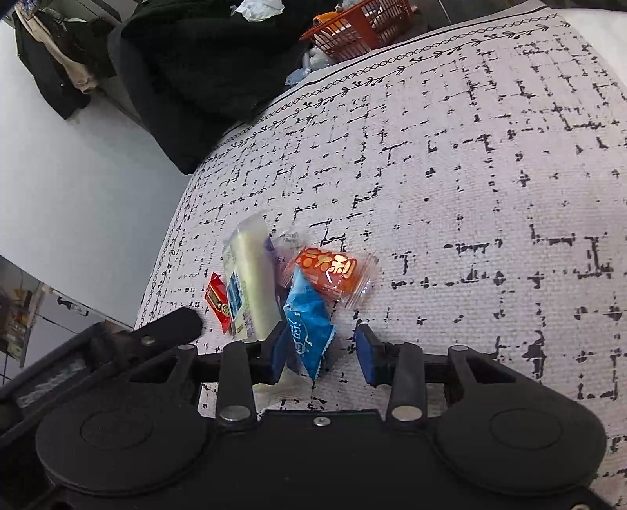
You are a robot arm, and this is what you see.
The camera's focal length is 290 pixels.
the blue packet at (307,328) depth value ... 16 centimetres
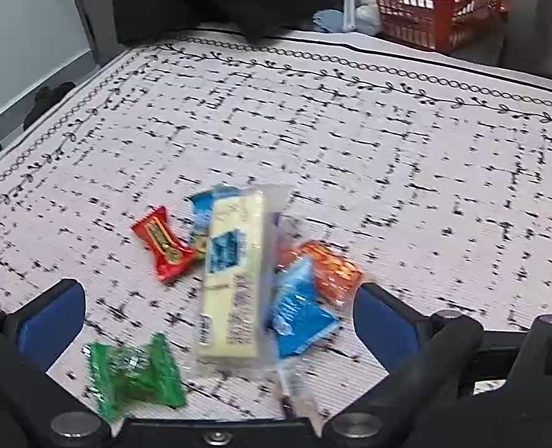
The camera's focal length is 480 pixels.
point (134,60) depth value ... 57 centimetres
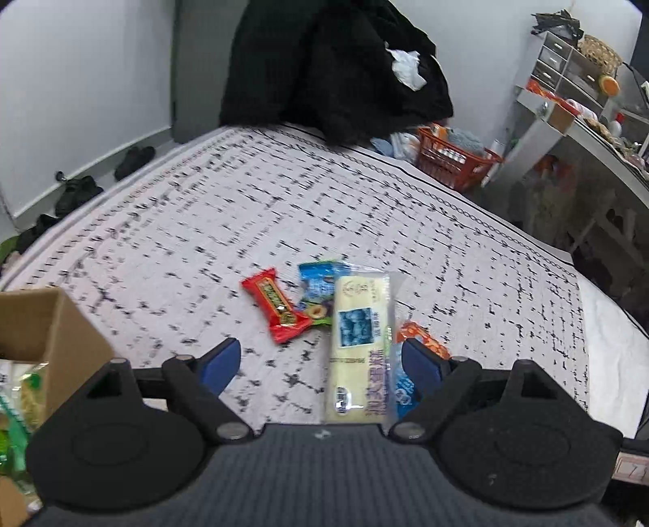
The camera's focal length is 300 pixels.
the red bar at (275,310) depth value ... 24 centimetres
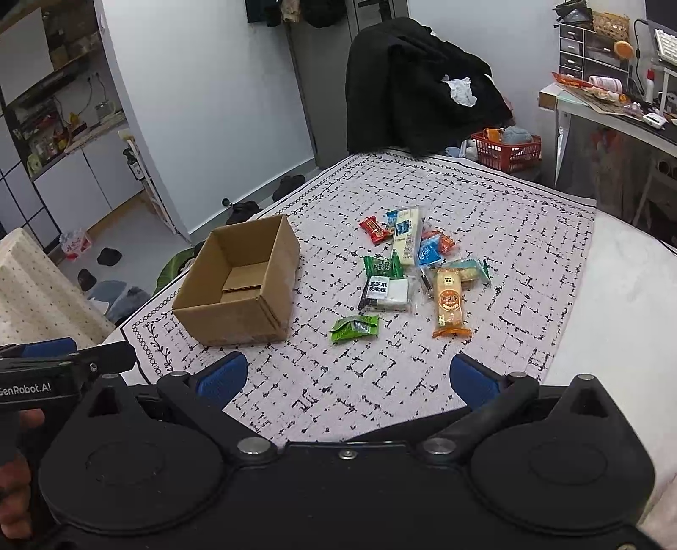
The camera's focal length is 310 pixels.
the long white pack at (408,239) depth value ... 50 centimetres
